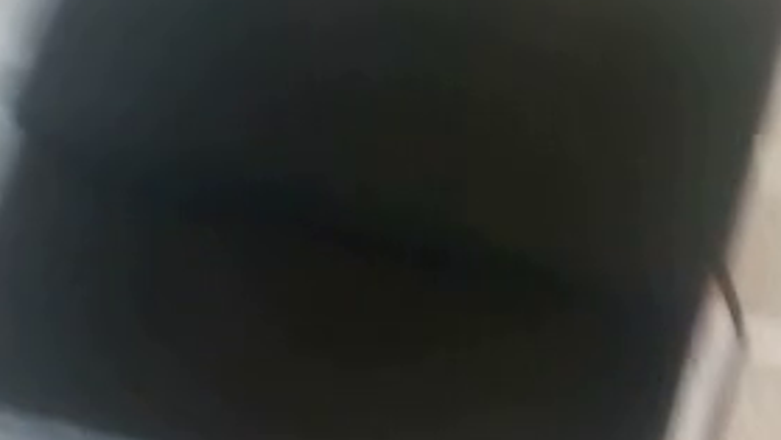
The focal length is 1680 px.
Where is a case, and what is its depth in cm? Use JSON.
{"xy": [368, 228], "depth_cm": 35.2}
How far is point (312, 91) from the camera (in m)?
0.363
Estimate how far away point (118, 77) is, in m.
0.372
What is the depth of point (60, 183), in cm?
37.2
